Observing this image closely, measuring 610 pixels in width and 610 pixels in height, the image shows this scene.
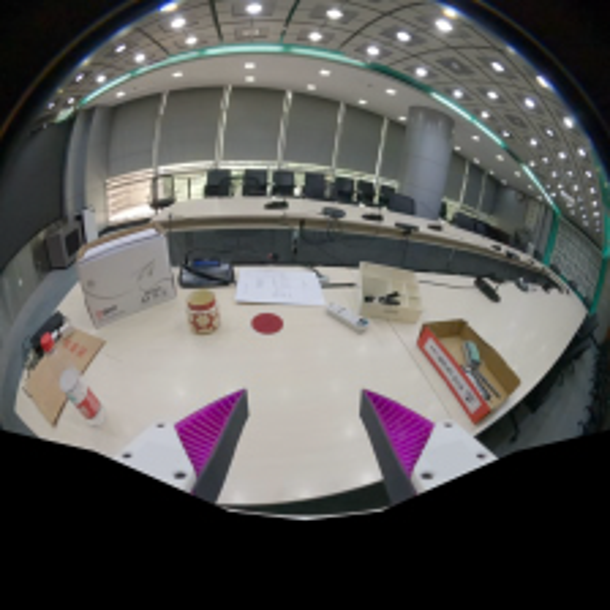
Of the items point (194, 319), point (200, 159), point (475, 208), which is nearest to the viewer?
point (194, 319)

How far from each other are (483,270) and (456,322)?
3.877m

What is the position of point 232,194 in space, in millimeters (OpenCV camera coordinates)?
(-1518, -2247, 4381)

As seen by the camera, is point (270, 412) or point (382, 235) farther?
point (382, 235)

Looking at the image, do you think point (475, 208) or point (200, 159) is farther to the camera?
point (475, 208)

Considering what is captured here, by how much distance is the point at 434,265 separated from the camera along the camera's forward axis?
9.267ft

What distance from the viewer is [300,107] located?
395.9cm

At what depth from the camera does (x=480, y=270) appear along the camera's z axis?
334.8cm

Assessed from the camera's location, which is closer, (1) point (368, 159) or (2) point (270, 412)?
(2) point (270, 412)

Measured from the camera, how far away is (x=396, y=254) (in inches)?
99.73

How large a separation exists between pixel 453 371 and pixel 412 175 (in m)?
4.447

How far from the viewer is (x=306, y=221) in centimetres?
188.0

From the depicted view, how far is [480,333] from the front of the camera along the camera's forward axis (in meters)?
0.749

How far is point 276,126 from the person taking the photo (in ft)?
13.372

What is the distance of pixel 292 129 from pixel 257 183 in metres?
1.683

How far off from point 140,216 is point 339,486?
210.77 inches

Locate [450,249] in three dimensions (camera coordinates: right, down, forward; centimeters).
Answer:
(196.8, -74.4, 275.5)

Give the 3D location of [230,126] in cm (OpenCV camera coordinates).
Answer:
(-159.1, -369.0, 371.8)

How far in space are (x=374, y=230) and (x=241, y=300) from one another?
165.8cm

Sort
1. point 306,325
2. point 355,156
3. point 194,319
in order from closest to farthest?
point 194,319 < point 306,325 < point 355,156

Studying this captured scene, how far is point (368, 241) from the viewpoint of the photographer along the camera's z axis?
2.342m

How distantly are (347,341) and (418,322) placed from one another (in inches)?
11.90

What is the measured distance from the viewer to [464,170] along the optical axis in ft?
18.595
